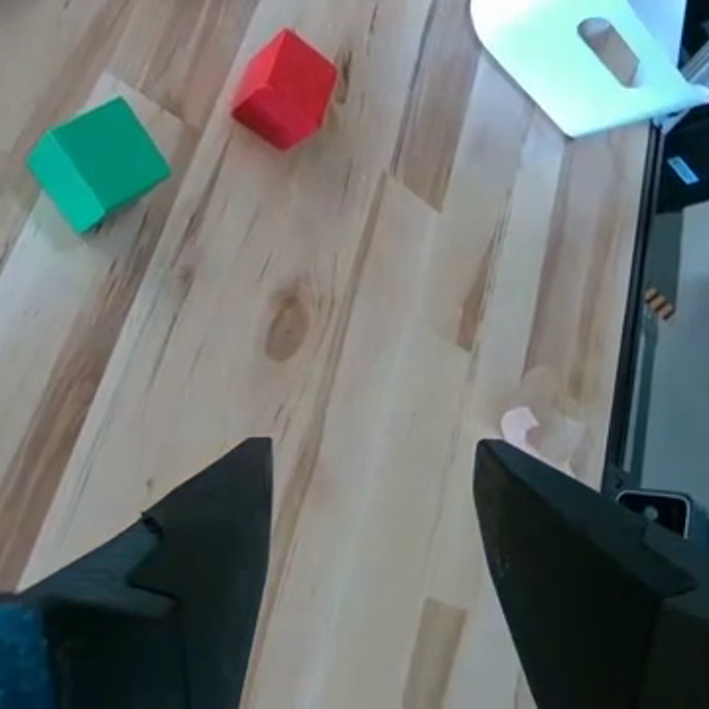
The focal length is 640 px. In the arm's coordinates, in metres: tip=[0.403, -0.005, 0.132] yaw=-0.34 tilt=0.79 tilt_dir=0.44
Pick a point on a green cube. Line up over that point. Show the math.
Green cube: pixel (97, 162)
Going straight down, the gripper lands at: (114, 472)
Error right in the picture ≈ -0.021 m
Error up in the picture ≈ 0.100 m
Picture right, in the arm's axes = (cos(yaw), sin(yaw)) = (cos(-0.34), sin(-0.34)) = (0.943, -0.333)
Picture up, in the arm's axes = (-sin(yaw), cos(yaw)) = (0.333, 0.943)
Move = error right · picture right + error up · picture up = -0.021 · (0.943, -0.333) + 0.100 · (0.333, 0.943) = (0.013, 0.101) m
Target = tip + move = (0.403, -0.005) + (0.013, 0.101) = (0.416, 0.096) m
Distance to move = √(0.013² + 0.101²) = 0.102 m
Lined up before moving (within 0.02 m)? 0.102 ≥ 0.02, so no
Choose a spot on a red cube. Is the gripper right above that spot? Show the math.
Red cube: pixel (286, 87)
Going straight down, the gripper lands at: (114, 472)
Error right in the picture ≈ 0.050 m
Error up in the picture ≈ 0.152 m
Picture right, in the arm's axes = (cos(yaw), sin(yaw)) = (cos(-0.34), sin(-0.34)) = (0.943, -0.333)
Picture up, in the arm's axes = (-sin(yaw), cos(yaw)) = (0.333, 0.943)
Move = error right · picture right + error up · picture up = 0.050 · (0.943, -0.333) + 0.152 · (0.333, 0.943) = (0.098, 0.127) m
Target = tip + move = (0.403, -0.005) + (0.098, 0.127) = (0.501, 0.122) m
Distance to move = √(0.098² + 0.127²) = 0.160 m
Lined up (within 0.02 m)? 0.160 ≥ 0.02, so no
